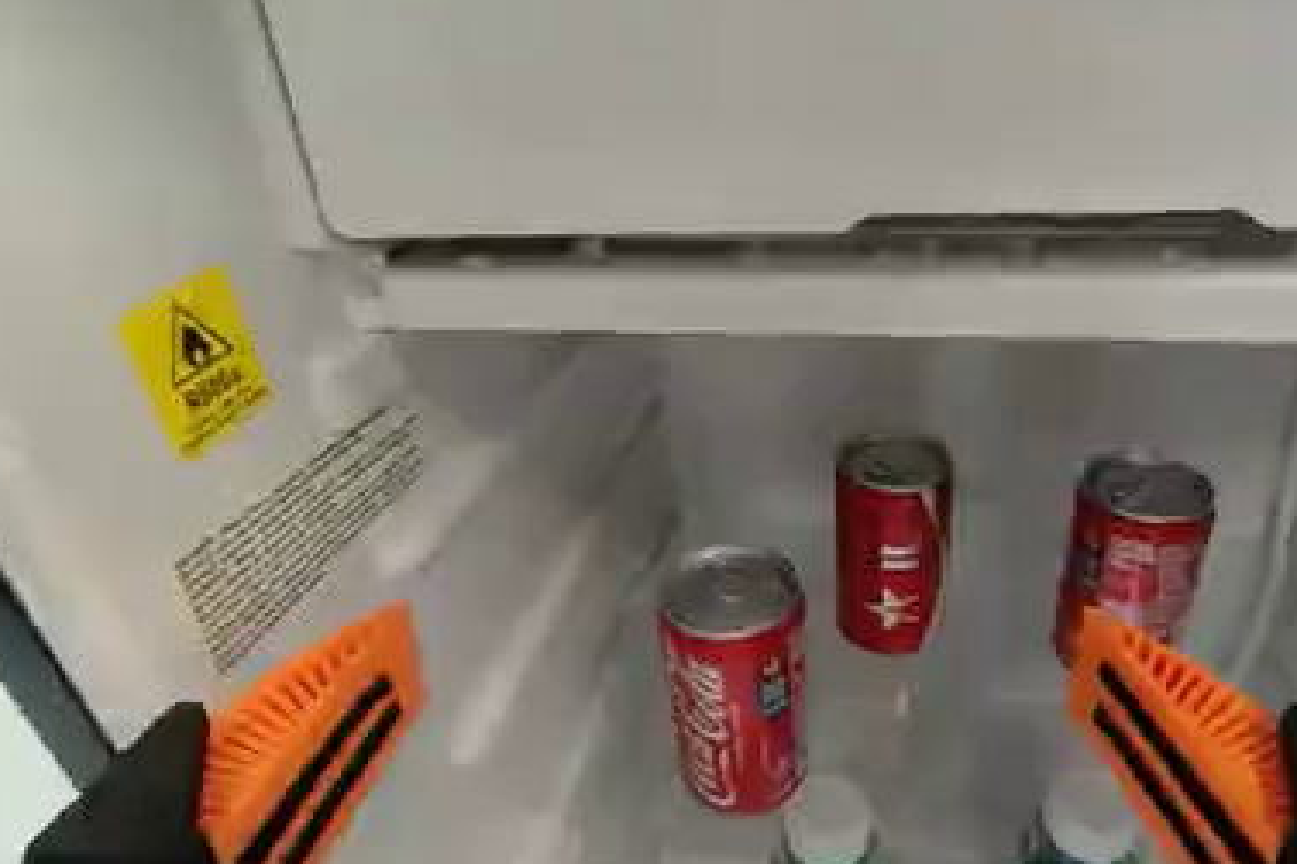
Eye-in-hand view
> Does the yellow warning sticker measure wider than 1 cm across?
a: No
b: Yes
b
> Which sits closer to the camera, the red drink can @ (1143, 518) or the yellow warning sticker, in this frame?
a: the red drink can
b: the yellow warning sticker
b
